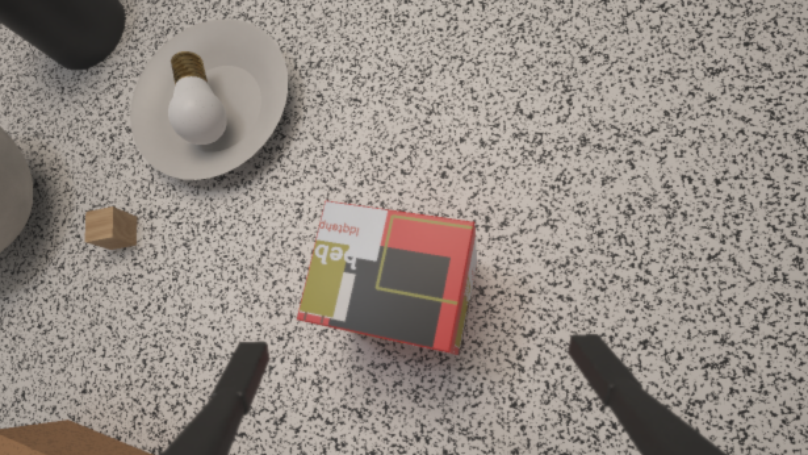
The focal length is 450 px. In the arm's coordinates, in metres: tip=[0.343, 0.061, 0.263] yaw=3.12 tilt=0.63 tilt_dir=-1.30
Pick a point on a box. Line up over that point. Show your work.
Box: pixel (392, 275)
Where the gripper would land, going straight down: (455, 355)
Gap right in the picture ≈ -0.024 m
Gap up in the picture ≈ 0.040 m
Picture right, in the arm's axes = (cos(yaw), sin(yaw)) = (cos(3.12), sin(3.12)) = (-1.000, 0.022)
Picture up, in the arm's axes = (-sin(yaw), cos(yaw)) = (-0.022, -1.000)
Move = gap right × picture right + gap up × picture up = -0.024 × (-1.000, 0.022) + 0.040 × (-0.022, -1.000) = (0.023, -0.041) m
New position = tip + move = (0.343, 0.061) + (0.023, -0.041) = (0.366, 0.020) m
Length of the move = √(0.023² + (-0.041)²) = 0.047 m
Already lined up (within 0.02 m)? 0.047 ≥ 0.02, so no
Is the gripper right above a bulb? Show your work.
Bulb: pixel (195, 101)
Where the gripper would land, going straight down: (455, 355)
Gap right in the picture ≈ -0.184 m
Gap up in the picture ≈ 0.196 m
Picture right, in the arm's axes = (cos(yaw), sin(yaw)) = (cos(3.12), sin(3.12)) = (-1.000, 0.022)
Picture up, in the arm's axes = (-sin(yaw), cos(yaw)) = (-0.022, -1.000)
Move = gap right × picture right + gap up × picture up = -0.184 × (-1.000, 0.022) + 0.196 × (-0.022, -1.000) = (0.180, -0.200) m
New position = tip + move = (0.343, 0.061) + (0.180, -0.200) = (0.523, -0.139) m
Length of the move = √(0.180² + (-0.200)²) = 0.269 m
Lined up (within 0.02 m)? 0.269 ≥ 0.02, so no
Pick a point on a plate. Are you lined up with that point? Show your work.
Plate: pixel (233, 78)
Where the gripper would land, going straight down: (455, 355)
Gap right in the picture ≈ -0.179 m
Gap up in the picture ≈ 0.244 m
Picture right, in the arm's axes = (cos(yaw), sin(yaw)) = (cos(3.12), sin(3.12)) = (-1.000, 0.022)
Picture up, in the arm's axes = (-sin(yaw), cos(yaw)) = (-0.022, -1.000)
Move = gap right × picture right + gap up × picture up = -0.179 × (-1.000, 0.022) + 0.244 × (-0.022, -1.000) = (0.174, -0.248) m
New position = tip + move = (0.343, 0.061) + (0.174, -0.248) = (0.517, -0.187) m
Length of the move = √(0.174² + (-0.248)²) = 0.303 m
Lined up (within 0.02 m)? 0.303 ≥ 0.02, so no
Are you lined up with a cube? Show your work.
Cube: pixel (111, 228)
Where the gripper would land, going straight down: (455, 355)
Gap right in the picture ≈ -0.268 m
Gap up in the picture ≈ 0.109 m
Picture right, in the arm's axes = (cos(yaw), sin(yaw)) = (cos(3.12), sin(3.12)) = (-1.000, 0.022)
Picture up, in the arm's axes = (-sin(yaw), cos(yaw)) = (-0.022, -1.000)
Move = gap right × picture right + gap up × picture up = -0.268 × (-1.000, 0.022) + 0.109 × (-0.022, -1.000) = (0.266, -0.115) m
New position = tip + move = (0.343, 0.061) + (0.266, -0.115) = (0.609, -0.054) m
Length of the move = √(0.266² + (-0.115)²) = 0.290 m
Lined up (within 0.02 m)? 0.290 ≥ 0.02, so no
